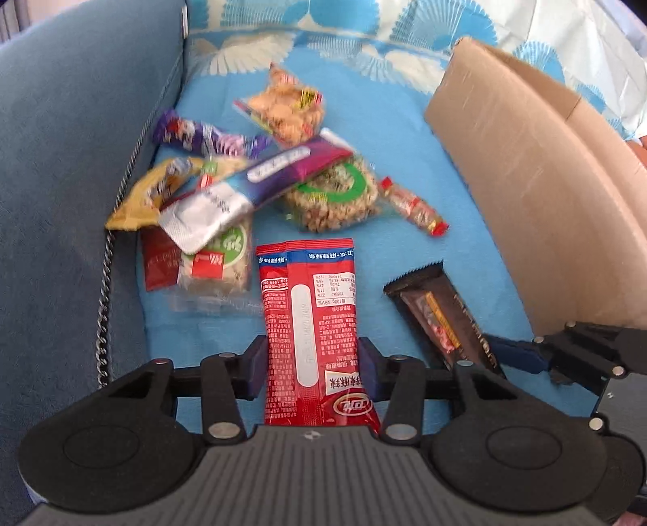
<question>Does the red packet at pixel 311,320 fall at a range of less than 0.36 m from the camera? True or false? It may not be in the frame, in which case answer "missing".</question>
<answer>true</answer>
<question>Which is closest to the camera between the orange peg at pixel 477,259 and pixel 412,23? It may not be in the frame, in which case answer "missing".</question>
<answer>missing</answer>
